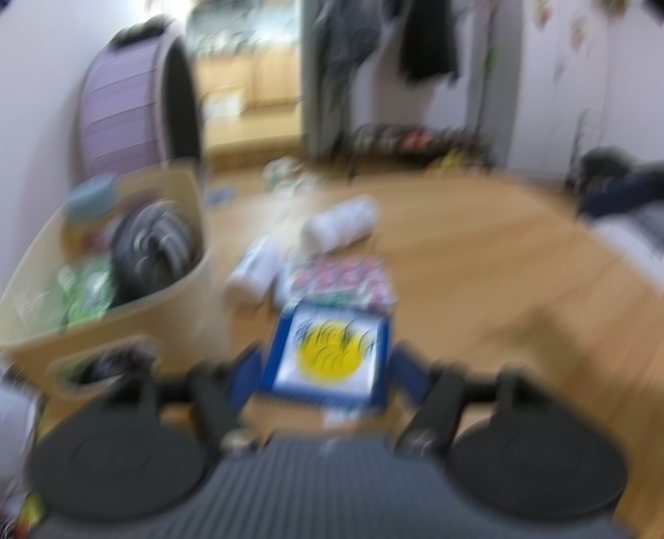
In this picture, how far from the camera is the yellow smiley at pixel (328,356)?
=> Roughly 15.9 cm from the viewpoint.
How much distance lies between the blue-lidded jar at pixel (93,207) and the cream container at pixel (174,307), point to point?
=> Straight line: 15.1 cm.
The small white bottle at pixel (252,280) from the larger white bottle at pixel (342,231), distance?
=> My estimate is 8.0 cm.
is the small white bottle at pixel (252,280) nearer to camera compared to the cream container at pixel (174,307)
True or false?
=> False
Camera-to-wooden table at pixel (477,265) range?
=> I'd estimate 23.7 cm.
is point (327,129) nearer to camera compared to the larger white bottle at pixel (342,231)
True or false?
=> False
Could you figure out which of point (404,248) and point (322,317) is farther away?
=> Point (404,248) is further away.
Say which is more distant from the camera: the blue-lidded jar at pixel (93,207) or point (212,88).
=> That would be point (212,88).
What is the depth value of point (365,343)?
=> I'd say 16.3 cm.
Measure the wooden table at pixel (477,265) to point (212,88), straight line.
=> They're about 343.5 cm apart.
